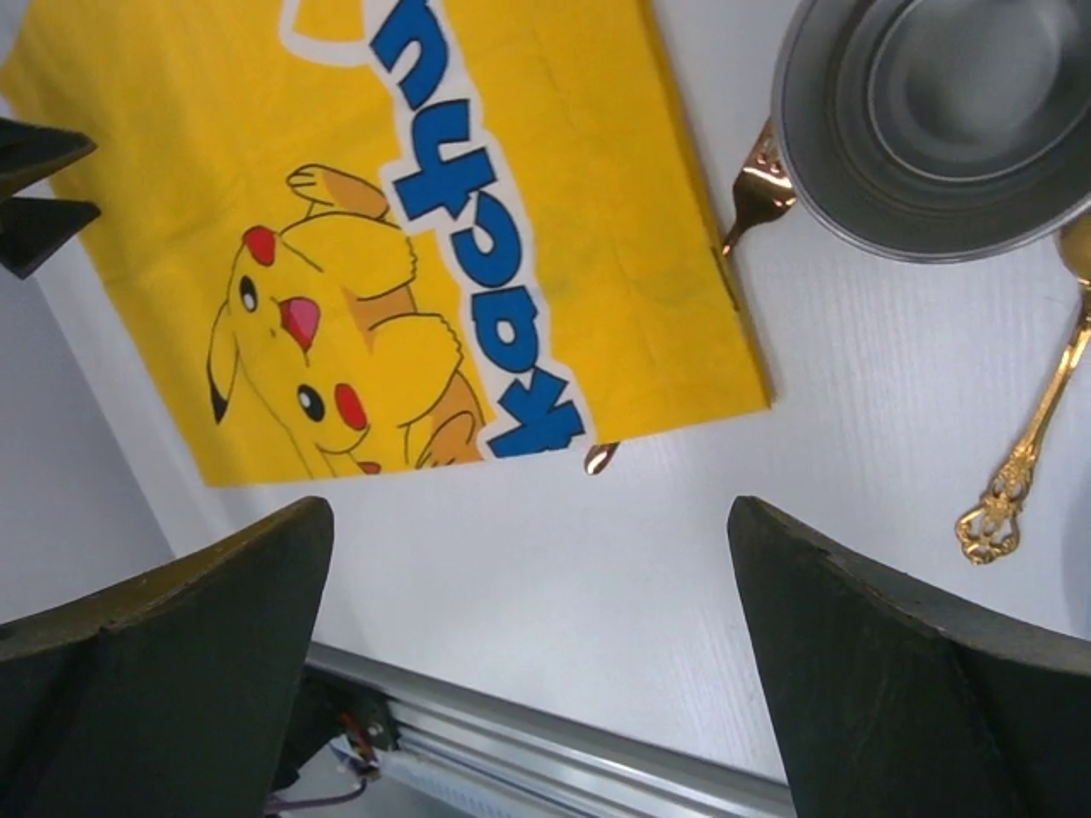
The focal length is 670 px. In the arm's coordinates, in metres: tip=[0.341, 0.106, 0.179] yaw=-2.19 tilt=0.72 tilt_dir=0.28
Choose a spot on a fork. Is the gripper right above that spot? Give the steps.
Fork: at (762, 191)
Where the gripper would land: (762, 319)
Offset right in the image ≈ -0.007 m
Offset up in the image ≈ 0.051 m
Image right, in the arm's axes = (cos(yaw), sin(yaw)) = (cos(-2.19), sin(-2.19)) = (-0.580, -0.814)
Image up, in the arm's axes = (-sin(yaw), cos(yaw)) = (0.814, -0.580)
Move = offset right * image right + offset up * image up = -0.007 * (-0.580, -0.814) + 0.051 * (0.814, -0.580) = (0.046, -0.024) m
Goal = tip + move = (0.341, 0.106) + (0.046, -0.024) = (0.387, 0.082) m
Length of the move = sqrt(0.046^2 + (-0.024)^2) = 0.052 m
Lined up (within 0.02 m)? 0.052 >= 0.02, so no
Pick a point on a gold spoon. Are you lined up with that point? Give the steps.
Gold spoon: at (986, 529)
Where the gripper would land: (762, 319)
Offset right in the image ≈ 0.098 m
Offset up in the image ≈ -0.065 m
Image right, in the arm's axes = (cos(yaw), sin(yaw)) = (cos(-2.19), sin(-2.19)) = (-0.580, -0.814)
Image up, in the arm's axes = (-sin(yaw), cos(yaw)) = (0.814, -0.580)
Move = offset right * image right + offset up * image up = 0.098 * (-0.580, -0.814) + (-0.065) * (0.814, -0.580) = (-0.110, -0.042) m
Goal = tip + move = (0.341, 0.106) + (-0.110, -0.042) = (0.231, 0.064) m
Length of the move = sqrt((-0.110)^2 + (-0.042)^2) = 0.118 m
Lined up (within 0.02 m)? 0.118 >= 0.02, so no
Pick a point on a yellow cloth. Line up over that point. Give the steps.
Yellow cloth: at (403, 234)
Where the gripper would land: (762, 319)
Offset right in the image ≈ -0.201 m
Offset up in the image ≈ 0.011 m
Image right, in the arm's axes = (cos(yaw), sin(yaw)) = (cos(-2.19), sin(-2.19)) = (-0.580, -0.814)
Image up, in the arm's axes = (-sin(yaw), cos(yaw)) = (0.814, -0.580)
Move = offset right * image right + offset up * image up = -0.201 * (-0.580, -0.814) + 0.011 * (0.814, -0.580) = (0.126, 0.157) m
Goal = tip + move = (0.341, 0.106) + (0.126, 0.157) = (0.467, 0.263) m
Length of the move = sqrt(0.126^2 + 0.157^2) = 0.201 m
Lined up already (within 0.02 m)? 0.201 >= 0.02, so no
